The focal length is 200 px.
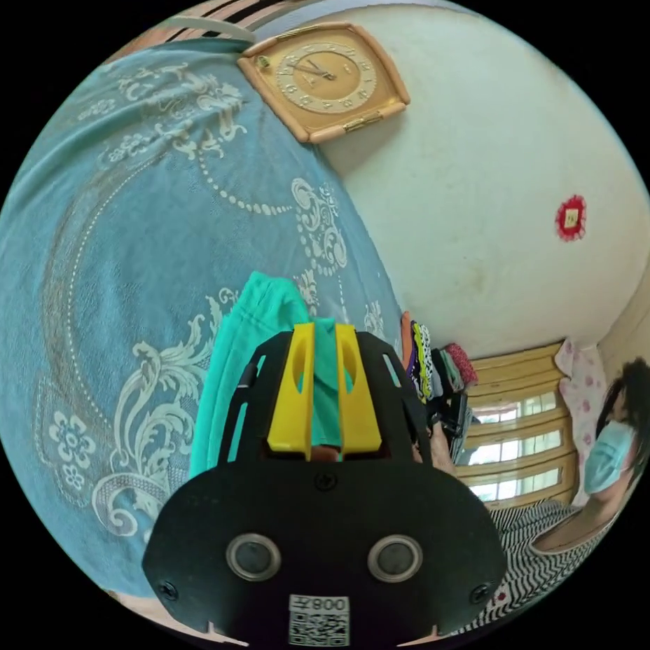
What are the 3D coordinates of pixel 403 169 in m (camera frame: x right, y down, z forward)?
(0.467, -0.941, 0.925)

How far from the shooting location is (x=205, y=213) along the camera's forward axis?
0.995ft

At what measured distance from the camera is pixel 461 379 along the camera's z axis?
2.096m

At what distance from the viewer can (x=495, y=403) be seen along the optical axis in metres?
2.228

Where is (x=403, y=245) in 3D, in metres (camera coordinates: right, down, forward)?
(0.612, -0.624, 1.403)

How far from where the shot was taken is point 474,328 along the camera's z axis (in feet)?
6.919

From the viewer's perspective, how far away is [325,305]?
2.140ft

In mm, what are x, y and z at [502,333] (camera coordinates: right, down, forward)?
(2469, 81, 2073)

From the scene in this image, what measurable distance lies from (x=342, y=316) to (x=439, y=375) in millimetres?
2161

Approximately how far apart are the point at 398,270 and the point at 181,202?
5.447ft

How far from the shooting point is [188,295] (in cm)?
26.8

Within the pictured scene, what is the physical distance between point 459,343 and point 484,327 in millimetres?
482

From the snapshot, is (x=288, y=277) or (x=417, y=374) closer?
(x=288, y=277)

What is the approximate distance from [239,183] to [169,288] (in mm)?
318

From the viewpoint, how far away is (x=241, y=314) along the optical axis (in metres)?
0.299

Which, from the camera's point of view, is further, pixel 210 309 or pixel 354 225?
pixel 354 225

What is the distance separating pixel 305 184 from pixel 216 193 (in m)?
0.456

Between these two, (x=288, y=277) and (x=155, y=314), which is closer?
(x=155, y=314)

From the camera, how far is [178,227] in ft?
0.839

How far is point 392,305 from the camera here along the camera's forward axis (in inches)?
63.65

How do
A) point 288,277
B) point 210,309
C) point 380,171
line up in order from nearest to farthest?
point 210,309 → point 288,277 → point 380,171

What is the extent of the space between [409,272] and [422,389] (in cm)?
110.1

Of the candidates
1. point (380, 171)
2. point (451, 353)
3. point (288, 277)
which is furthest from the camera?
point (451, 353)
